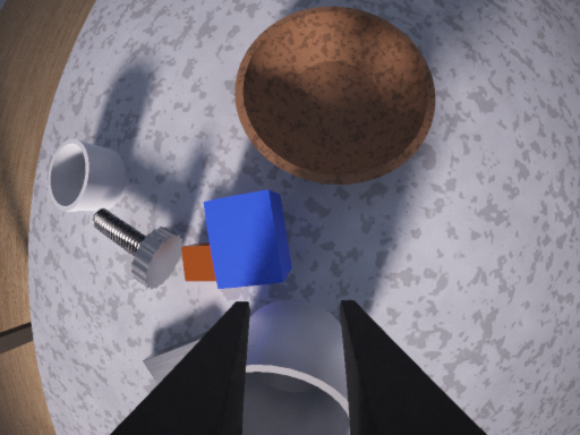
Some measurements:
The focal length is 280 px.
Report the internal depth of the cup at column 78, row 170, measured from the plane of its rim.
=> 3.1 centimeters
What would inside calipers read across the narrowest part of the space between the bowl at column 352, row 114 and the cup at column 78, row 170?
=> 10.0 centimeters
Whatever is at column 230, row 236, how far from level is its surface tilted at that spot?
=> 0°
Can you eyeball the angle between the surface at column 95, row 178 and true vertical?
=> 1°
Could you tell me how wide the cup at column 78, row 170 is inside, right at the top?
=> 4.3 centimeters
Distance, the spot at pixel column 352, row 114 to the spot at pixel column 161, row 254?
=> 13.9 centimeters
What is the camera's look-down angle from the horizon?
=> 83°
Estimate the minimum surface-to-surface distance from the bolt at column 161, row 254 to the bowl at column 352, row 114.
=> 7.0 centimeters
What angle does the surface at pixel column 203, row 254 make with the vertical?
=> 90°
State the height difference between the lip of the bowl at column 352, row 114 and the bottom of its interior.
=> 2.6 centimeters
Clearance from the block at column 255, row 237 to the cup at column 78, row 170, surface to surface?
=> 8.4 centimeters
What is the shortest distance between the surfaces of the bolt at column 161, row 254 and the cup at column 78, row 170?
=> 0.5 centimeters
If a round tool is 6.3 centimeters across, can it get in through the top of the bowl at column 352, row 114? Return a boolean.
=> true
